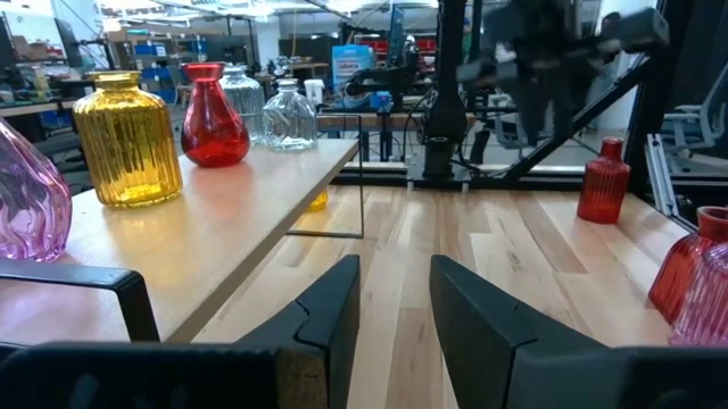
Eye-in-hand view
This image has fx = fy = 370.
Q: Turn this picture through a half turn: is the bumpy pink vase located at x=34, y=189 then on the right or left of it?
A: Right
Q: Which side of the red vase located at x=216, y=140, left or right in the camera view, faces away from the bumpy pink vase located at x=34, y=189?
A: Right
Q: If the amber ribbed vase located at x=122, y=117 and the red vase located at x=216, y=140 were lined up directly in front of the lens without changing how far each is from it, which would stay fully visible, the amber ribbed vase located at x=122, y=117 or the red vase located at x=216, y=140?
A: The amber ribbed vase
Q: Dragging both straight at the camera, does the bumpy pink vase located at x=34, y=189 reach it before the red vase located at x=216, y=140?
A: Yes
Q: If the right half of the photo were blacked out, could you still see the red vase located at x=216, y=140?
A: Yes
